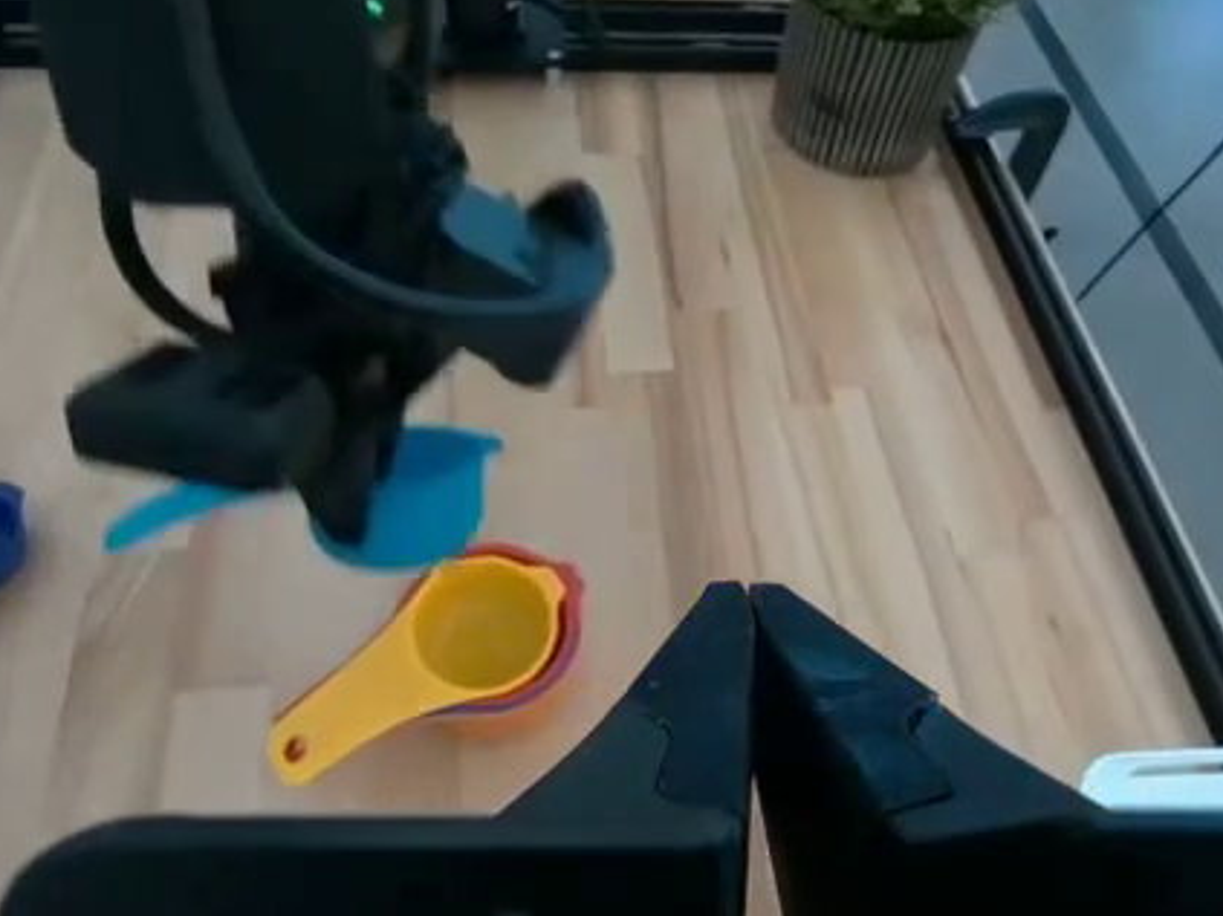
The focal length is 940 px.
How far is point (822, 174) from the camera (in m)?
0.710
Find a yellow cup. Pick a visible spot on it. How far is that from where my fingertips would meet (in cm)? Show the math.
Where the fingertips would meet: at (754, 615), depth ~ 10.9 cm
Yellow cup: at (464, 642), depth ~ 42.9 cm
Ahead = object depth - fingertip depth = 42.9 - 10.9 = 32.0 cm
Right of the fingertips ~ -10.2 cm
Down from the fingertips ~ 6.7 cm
Total distance = sqrt(ahead**2 + right**2 + down**2) = sqrt(32.0**2 + (-10.2)**2 + 6.7**2) = 34.2 cm
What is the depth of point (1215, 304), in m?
2.000
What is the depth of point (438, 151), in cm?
25.8
